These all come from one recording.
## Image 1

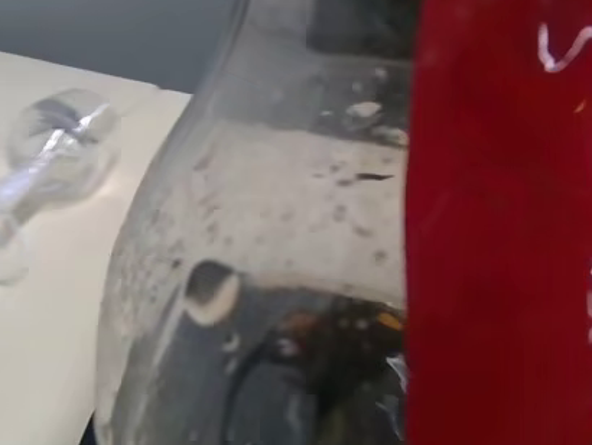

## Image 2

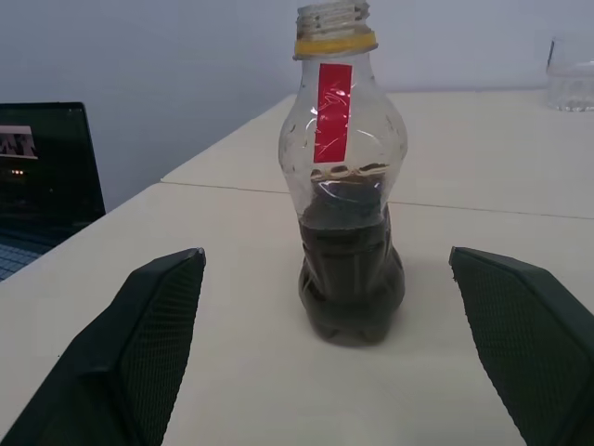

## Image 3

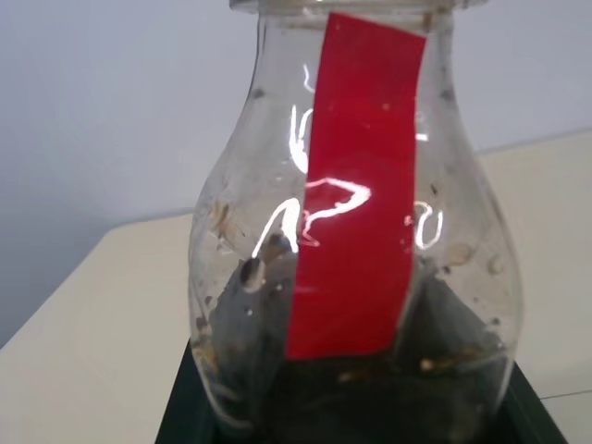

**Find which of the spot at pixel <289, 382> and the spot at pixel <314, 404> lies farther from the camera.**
Probably the spot at pixel <314, 404>.

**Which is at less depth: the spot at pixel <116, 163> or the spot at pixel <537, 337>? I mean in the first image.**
The spot at pixel <537, 337>, by the look of it.

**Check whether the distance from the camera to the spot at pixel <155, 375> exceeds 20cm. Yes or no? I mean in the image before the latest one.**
no

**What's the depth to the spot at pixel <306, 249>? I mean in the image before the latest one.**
17.7cm from the camera.

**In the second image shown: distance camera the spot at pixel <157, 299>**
7.0cm.

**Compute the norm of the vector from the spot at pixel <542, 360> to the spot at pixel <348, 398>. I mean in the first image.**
~3.3cm

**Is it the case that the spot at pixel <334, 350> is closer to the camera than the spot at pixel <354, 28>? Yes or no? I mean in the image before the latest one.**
no

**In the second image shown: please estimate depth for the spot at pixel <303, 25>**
The camera is 14.0cm from the spot at pixel <303, 25>.

